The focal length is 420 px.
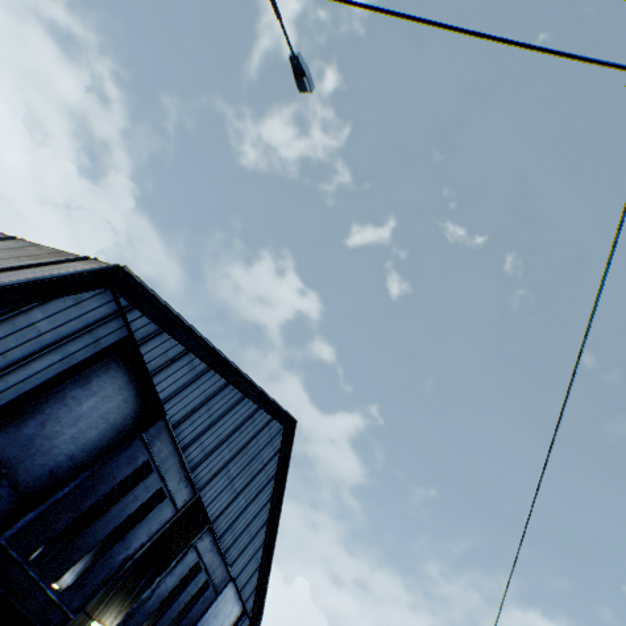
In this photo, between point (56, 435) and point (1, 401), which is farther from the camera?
point (56, 435)

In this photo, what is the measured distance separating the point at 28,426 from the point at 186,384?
198 inches

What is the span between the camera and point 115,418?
14.7m

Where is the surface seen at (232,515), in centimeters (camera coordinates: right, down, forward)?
(-388, 997, 2040)

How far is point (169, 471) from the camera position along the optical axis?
16.3 metres

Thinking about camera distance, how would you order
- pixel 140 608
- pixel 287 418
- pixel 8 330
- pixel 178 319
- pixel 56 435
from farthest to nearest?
1. pixel 287 418
2. pixel 140 608
3. pixel 178 319
4. pixel 56 435
5. pixel 8 330

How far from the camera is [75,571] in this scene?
97.5 feet

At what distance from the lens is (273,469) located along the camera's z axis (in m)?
22.5

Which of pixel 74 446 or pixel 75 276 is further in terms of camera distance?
pixel 74 446

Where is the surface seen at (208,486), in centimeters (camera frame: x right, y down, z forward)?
(-452, 769, 1853)

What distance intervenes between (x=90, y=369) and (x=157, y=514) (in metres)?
6.54

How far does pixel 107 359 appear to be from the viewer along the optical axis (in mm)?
14066

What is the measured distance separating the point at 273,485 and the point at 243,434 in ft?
16.6

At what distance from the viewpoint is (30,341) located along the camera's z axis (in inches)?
460

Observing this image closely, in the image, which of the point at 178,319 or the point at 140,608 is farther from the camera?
the point at 140,608

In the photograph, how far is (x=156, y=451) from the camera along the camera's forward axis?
51.1 feet

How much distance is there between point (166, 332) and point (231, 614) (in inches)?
677

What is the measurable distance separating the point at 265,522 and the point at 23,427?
1462cm

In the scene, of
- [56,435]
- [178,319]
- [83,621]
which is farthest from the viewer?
[83,621]

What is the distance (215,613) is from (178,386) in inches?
531

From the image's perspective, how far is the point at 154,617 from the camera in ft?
85.6

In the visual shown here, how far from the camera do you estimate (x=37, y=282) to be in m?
11.2

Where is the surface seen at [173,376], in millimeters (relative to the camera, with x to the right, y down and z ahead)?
(-4997, 2342, 15708)
